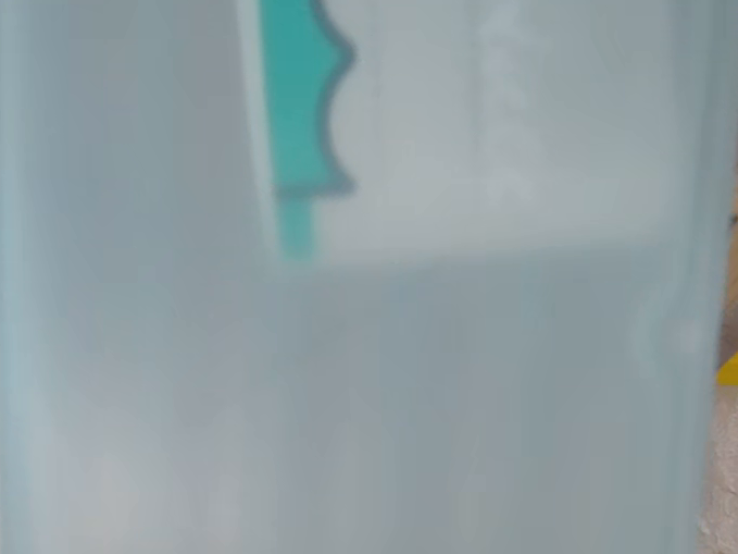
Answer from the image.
Is distance camera to the spot at pixel (335, 309) smaller than 0.09 metres? Write 1 for yes and 0 for no. 1
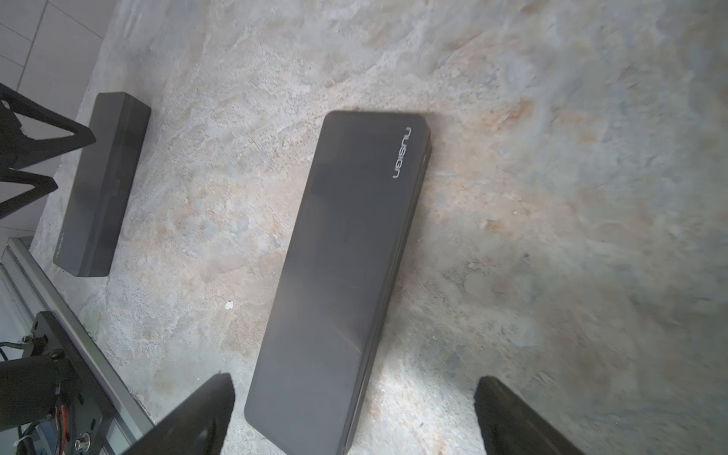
Is distance camera to the spot at pixel (501, 352) smaller than 0.06 metres? Write 1 for yes and 0 for no. 0
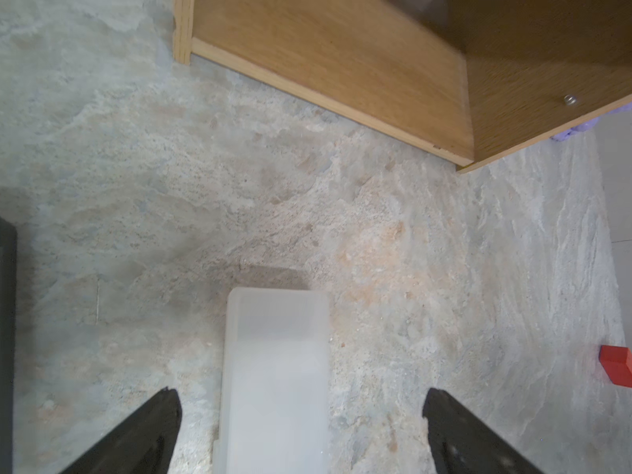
Is distance camera to the spot at pixel (566, 142) smaller than 1 metre? Write 1 for yes and 0 for no. 1
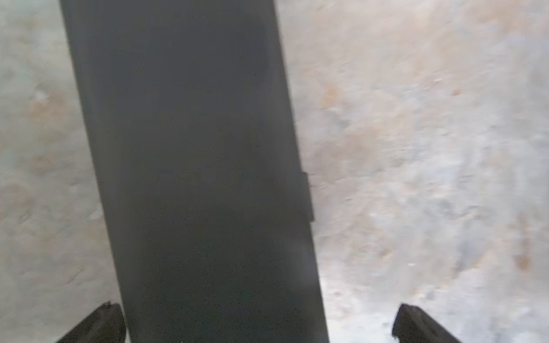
Is distance camera to the spot at pixel (378, 160) smaller than 0.2 metres? Write 1 for yes and 0 for no. 1
